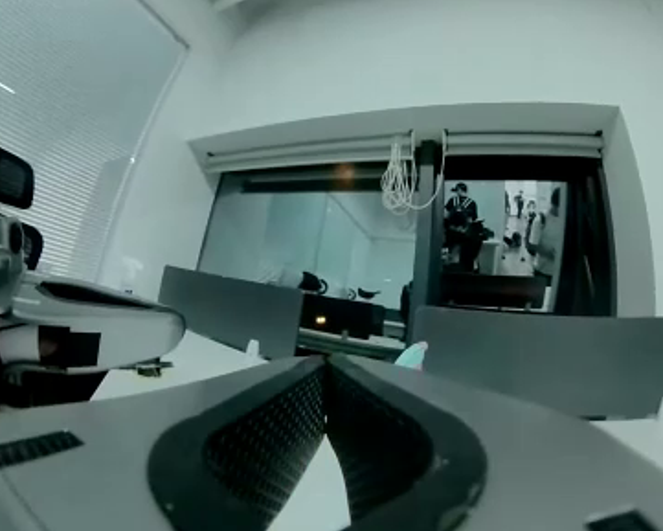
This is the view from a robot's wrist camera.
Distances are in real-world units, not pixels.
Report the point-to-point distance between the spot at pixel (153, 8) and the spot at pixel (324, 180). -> approximately 150 centimetres
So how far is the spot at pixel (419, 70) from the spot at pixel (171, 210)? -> approximately 151 centimetres
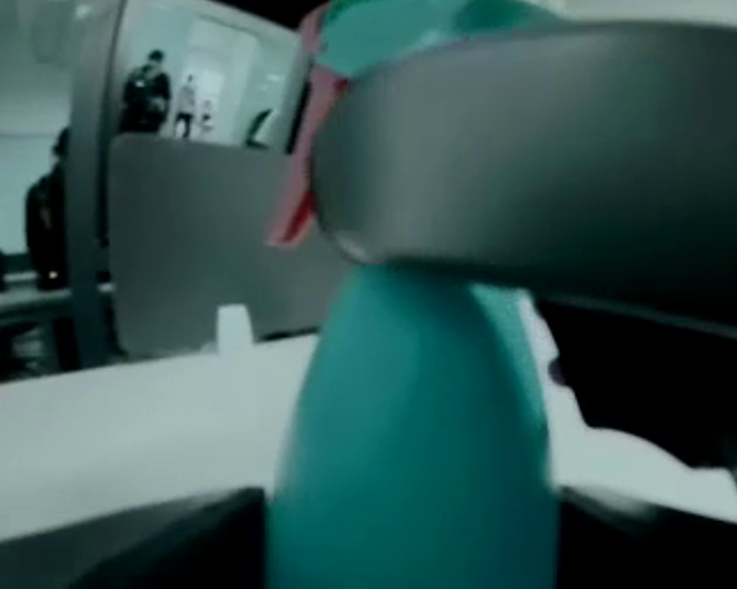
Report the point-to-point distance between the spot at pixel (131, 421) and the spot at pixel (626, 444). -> approximately 38 centimetres
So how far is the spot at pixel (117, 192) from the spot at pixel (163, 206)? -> approximately 5 centimetres
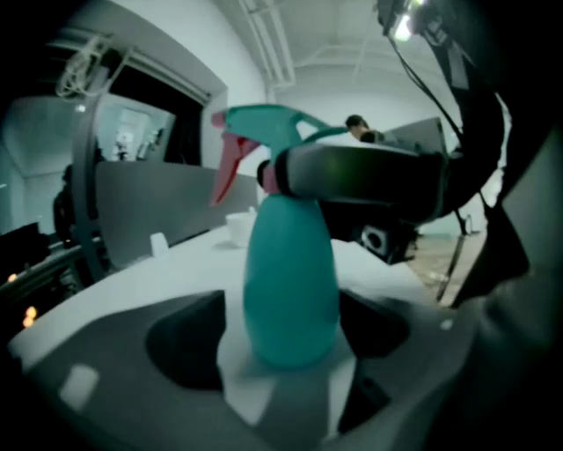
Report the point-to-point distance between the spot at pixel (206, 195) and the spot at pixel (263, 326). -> approximately 50 centimetres
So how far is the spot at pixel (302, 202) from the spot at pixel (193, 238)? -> approximately 47 centimetres
